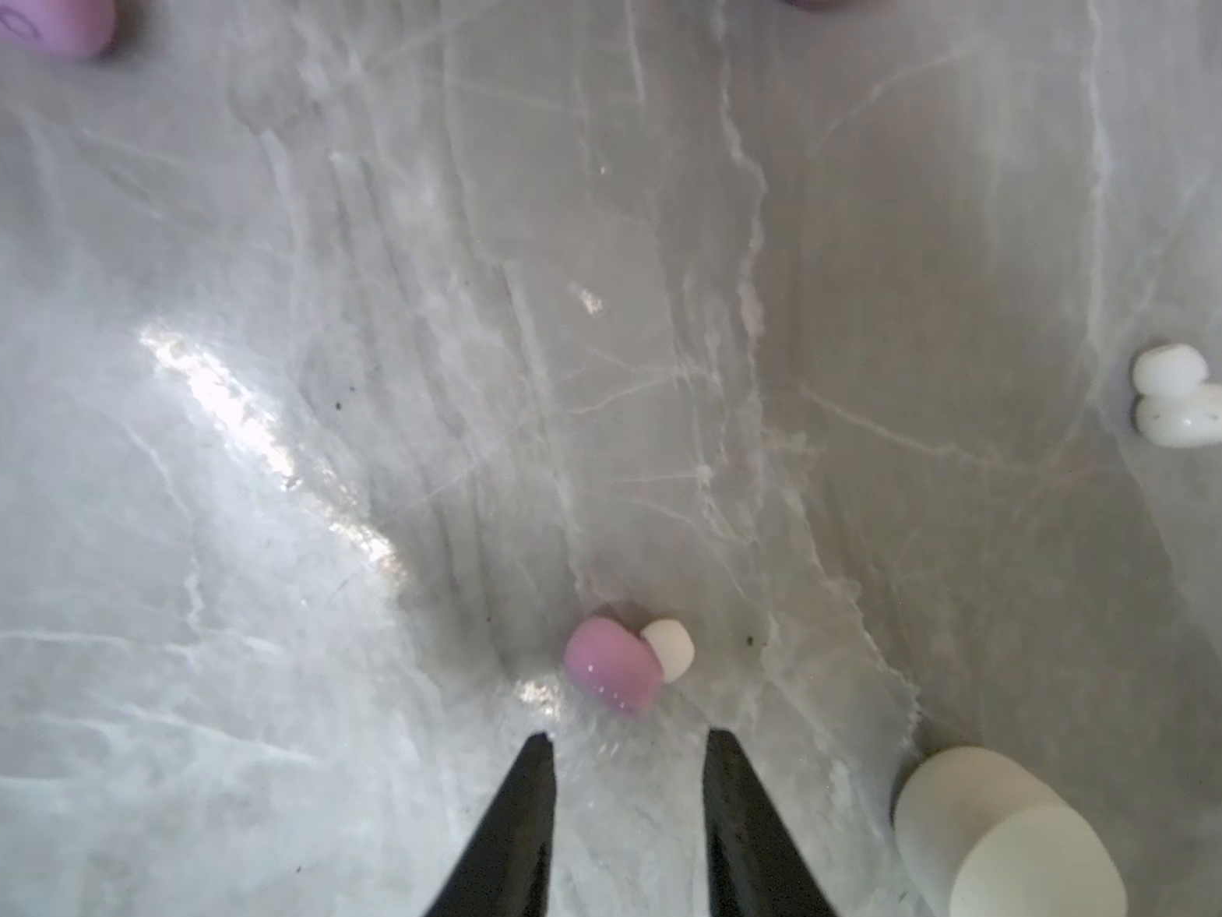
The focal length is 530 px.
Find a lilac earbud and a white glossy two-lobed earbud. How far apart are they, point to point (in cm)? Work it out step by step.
Lilac earbud: pixel (59, 33), depth: about 7.6 cm
White glossy two-lobed earbud: pixel (1192, 414), depth: about 12.0 cm
Difference across the image: about 21.6 cm
Depth difference = 12.0 - 7.6 = 4.4 cm
Total distance = sqrt(difference across the image^2 + depth difference^2) = sqrt(21.6^2 + 4.4^2) = 22.0 cm
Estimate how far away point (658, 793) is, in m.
0.13
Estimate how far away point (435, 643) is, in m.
0.11
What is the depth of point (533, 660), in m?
0.12
